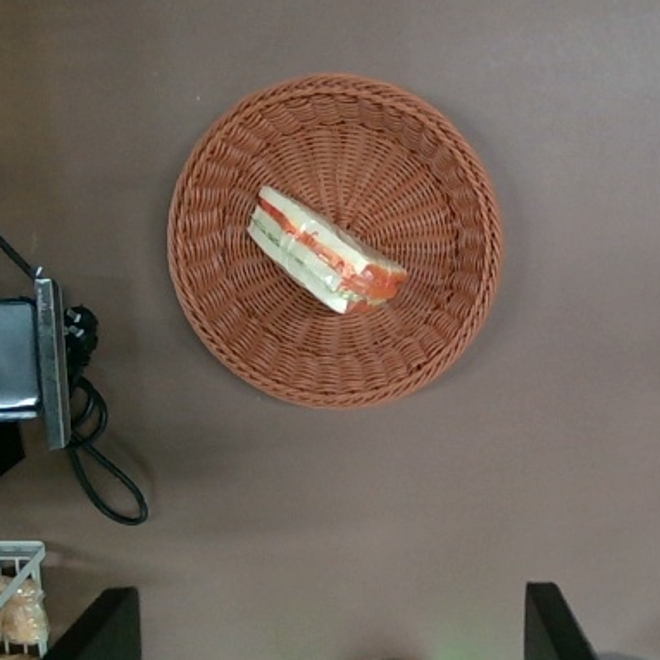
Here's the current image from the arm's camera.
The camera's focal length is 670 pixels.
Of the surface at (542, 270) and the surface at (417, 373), the surface at (417, 373) is higher.
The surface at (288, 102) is 0.049 meters above the table.
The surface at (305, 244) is 0.095 meters above the table.
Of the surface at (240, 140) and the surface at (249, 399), the surface at (240, 140) is higher.
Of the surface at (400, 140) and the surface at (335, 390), the surface at (400, 140) is lower.
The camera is 0.646 meters above the table.
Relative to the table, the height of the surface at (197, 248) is 0.038 meters.
